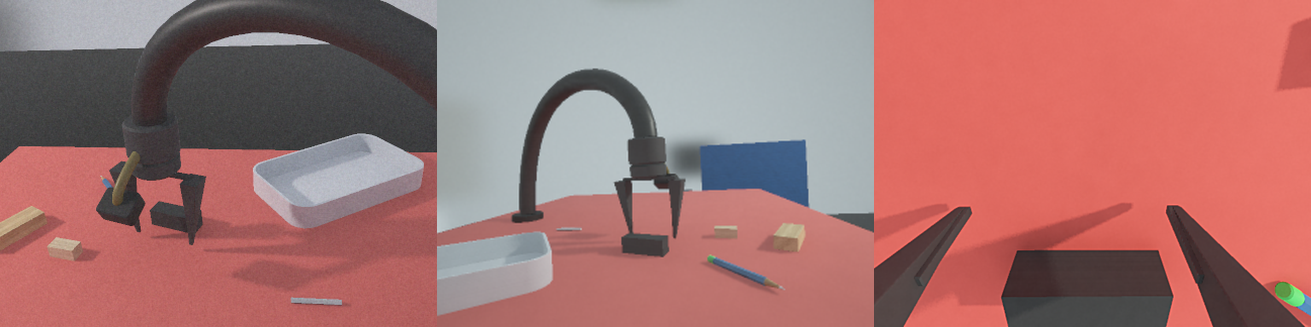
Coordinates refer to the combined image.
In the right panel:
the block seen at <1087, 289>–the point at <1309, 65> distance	13.1 centimetres
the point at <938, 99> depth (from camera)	9.9 centimetres
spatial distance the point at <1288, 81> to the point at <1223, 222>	7.2 centimetres
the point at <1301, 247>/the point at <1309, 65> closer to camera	the point at <1309, 65>
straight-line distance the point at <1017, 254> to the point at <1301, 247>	15.8 centimetres
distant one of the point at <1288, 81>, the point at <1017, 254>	the point at <1017, 254>
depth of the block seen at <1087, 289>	11.5 centimetres
